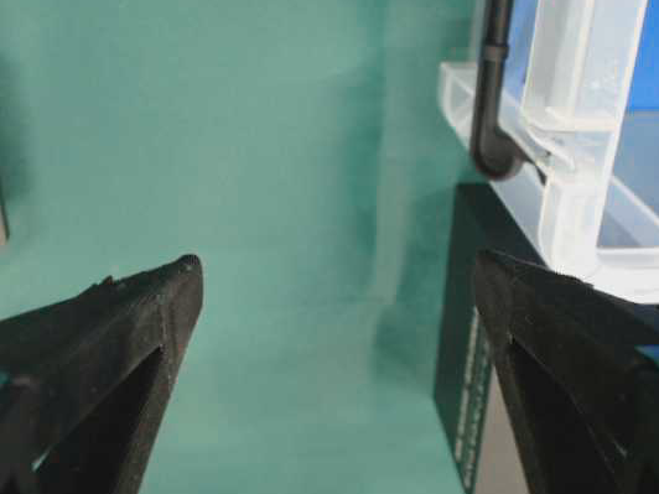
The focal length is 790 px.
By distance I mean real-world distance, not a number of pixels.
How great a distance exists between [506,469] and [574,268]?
170mm

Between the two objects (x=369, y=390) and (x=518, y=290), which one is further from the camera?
(x=369, y=390)

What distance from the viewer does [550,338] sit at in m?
0.12

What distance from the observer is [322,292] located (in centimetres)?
42.8

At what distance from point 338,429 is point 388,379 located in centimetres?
4.5

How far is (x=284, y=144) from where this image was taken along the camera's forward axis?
0.38 meters

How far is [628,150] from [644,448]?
0.28 meters

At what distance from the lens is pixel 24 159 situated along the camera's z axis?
371 mm

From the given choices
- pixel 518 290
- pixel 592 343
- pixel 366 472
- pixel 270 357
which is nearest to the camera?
pixel 592 343

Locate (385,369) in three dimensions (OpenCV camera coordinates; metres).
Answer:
(0.033, 0.071, 0.459)

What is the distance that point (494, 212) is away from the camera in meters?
0.38

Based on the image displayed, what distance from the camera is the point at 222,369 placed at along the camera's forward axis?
0.44 m

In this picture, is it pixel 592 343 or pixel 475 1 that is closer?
pixel 592 343

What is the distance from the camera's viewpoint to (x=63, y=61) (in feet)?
1.15

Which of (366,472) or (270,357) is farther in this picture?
(366,472)

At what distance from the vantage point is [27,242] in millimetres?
391

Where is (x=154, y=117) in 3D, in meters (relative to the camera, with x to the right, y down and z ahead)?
(-0.082, -0.061, 0.369)

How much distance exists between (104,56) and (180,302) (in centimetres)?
22.6

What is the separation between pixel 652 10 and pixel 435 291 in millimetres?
178

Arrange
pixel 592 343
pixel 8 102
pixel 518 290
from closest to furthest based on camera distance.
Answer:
1. pixel 592 343
2. pixel 518 290
3. pixel 8 102

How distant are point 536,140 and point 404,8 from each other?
156 mm

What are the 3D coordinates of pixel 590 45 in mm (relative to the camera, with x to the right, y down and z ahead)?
(71, -55, 214)

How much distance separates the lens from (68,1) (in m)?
0.34
